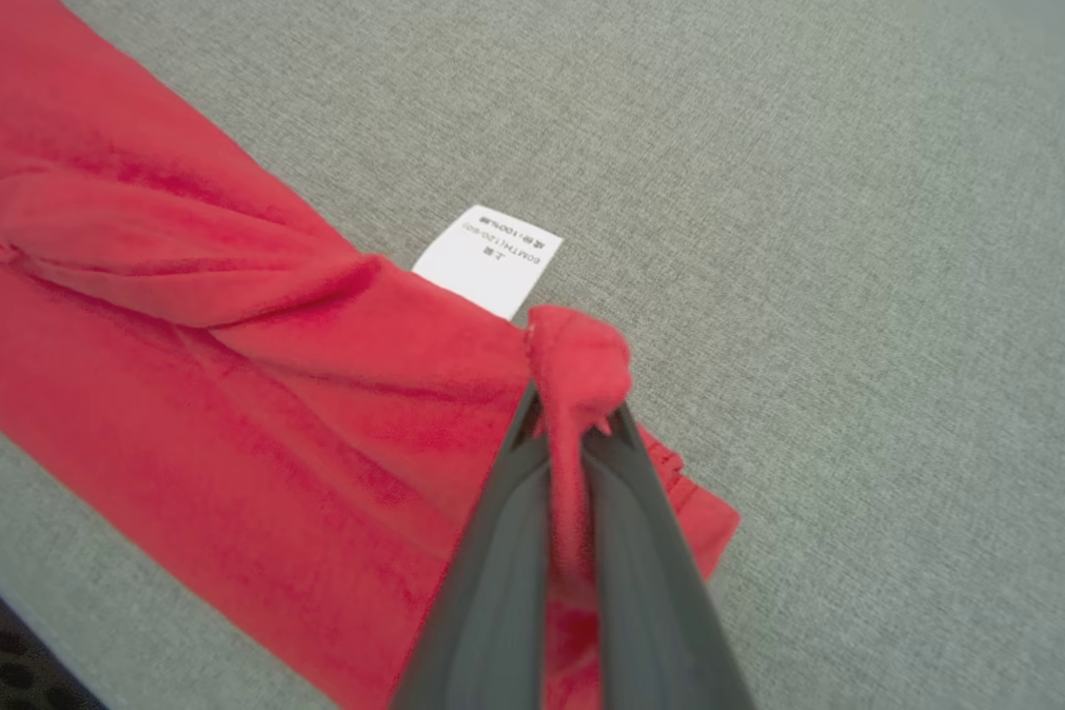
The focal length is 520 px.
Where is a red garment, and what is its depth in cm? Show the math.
Pixel: (255, 390)
Edge pixels: (117, 526), (310, 210)
Size in pixels = sqrt((310 - 117)^2 + (526 - 210)^2) = 370 px
True size: about 10.9 cm
Distance = focal length * true size / size in pixels = 520 * 10.9 / 370 = 15.3 cm
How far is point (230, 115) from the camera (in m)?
0.188
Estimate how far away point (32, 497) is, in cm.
15.7
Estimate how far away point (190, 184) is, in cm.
16.3
